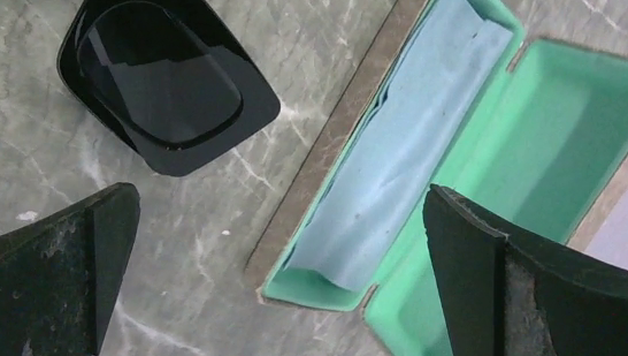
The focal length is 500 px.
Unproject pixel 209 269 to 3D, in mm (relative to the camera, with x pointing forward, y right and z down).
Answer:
(214, -44, 38)

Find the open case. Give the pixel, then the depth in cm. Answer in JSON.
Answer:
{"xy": [596, 112], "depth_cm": 19.9}

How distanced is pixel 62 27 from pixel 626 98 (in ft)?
0.656

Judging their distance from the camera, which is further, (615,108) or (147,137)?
(615,108)

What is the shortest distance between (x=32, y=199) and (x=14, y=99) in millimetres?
34

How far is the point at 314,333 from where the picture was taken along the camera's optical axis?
277 mm

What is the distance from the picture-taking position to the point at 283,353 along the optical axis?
0.270 m

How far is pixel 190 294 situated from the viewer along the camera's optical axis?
0.704 feet

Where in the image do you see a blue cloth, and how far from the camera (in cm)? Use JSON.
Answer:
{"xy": [395, 158], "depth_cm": 22.7}

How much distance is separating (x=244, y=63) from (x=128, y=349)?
0.136 meters

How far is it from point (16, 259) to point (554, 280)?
0.091 meters

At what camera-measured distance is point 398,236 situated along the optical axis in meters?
0.245

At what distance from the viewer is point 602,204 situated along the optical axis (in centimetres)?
19.1

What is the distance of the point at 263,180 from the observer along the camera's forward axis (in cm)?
20.7

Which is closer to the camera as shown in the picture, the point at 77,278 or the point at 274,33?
the point at 77,278

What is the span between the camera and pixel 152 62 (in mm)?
133

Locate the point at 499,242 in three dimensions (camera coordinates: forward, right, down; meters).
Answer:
(0.099, 0.036, 0.012)

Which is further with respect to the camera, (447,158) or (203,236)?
(447,158)

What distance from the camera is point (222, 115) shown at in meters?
0.154
